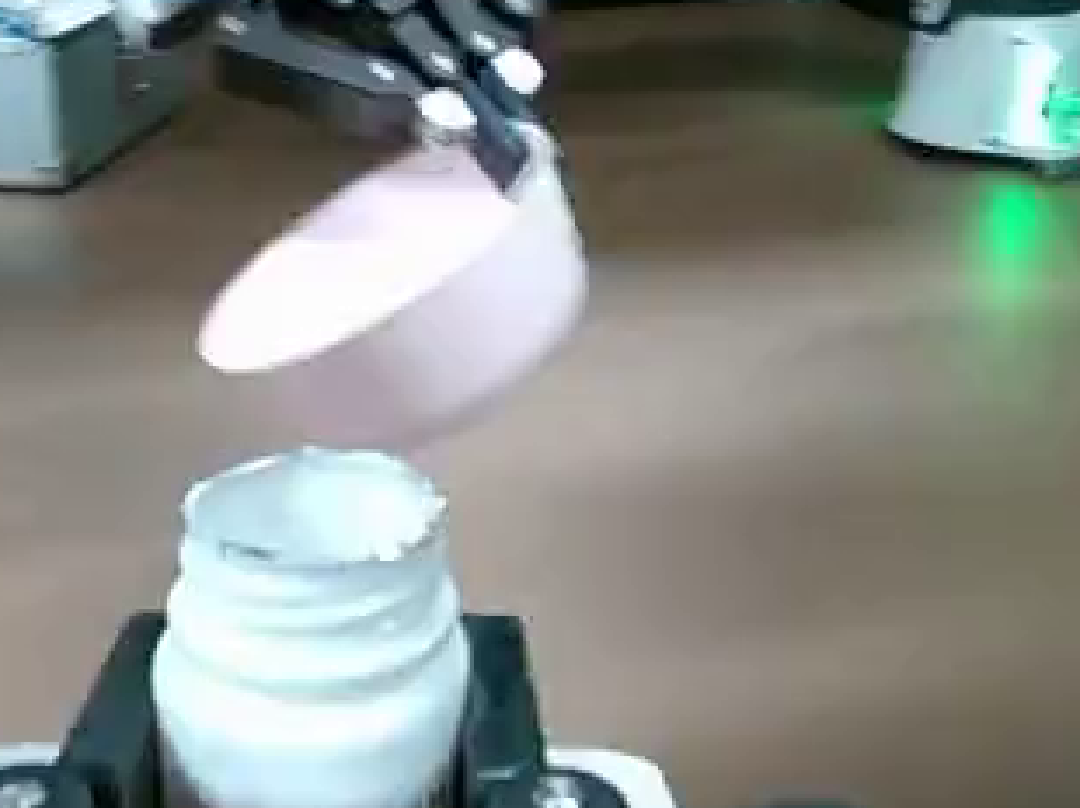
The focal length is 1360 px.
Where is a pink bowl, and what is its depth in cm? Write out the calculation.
Position in the image: (412, 297)
Edges: (270, 406), (563, 187)
Size in the image = √((563 − 270)² + (406 − 187)²) = 366 px
Physical size ≈ 10.4 cm
Distance from the camera = focal length × physical size / size in the image = 1360 × 10.4 / 366 = 38.6 cm
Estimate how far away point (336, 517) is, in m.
0.137
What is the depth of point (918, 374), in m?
0.701
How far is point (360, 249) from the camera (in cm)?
44.8
